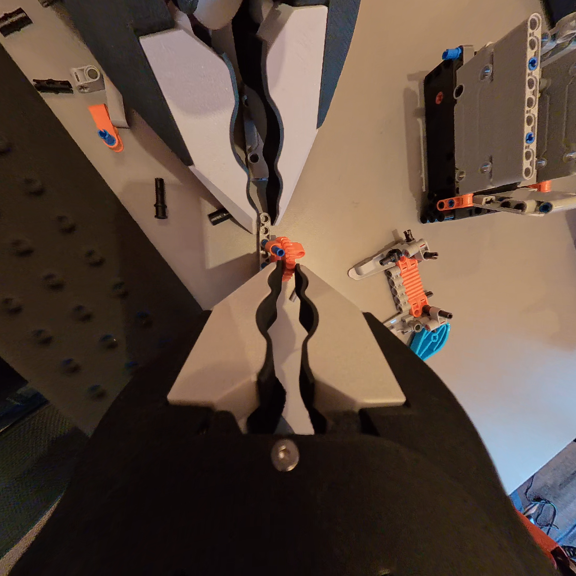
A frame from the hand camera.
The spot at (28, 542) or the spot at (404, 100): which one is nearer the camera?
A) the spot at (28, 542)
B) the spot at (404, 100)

B

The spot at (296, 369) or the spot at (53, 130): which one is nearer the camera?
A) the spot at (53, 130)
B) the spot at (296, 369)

A

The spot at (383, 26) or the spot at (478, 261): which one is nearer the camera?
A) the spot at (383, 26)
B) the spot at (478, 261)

A

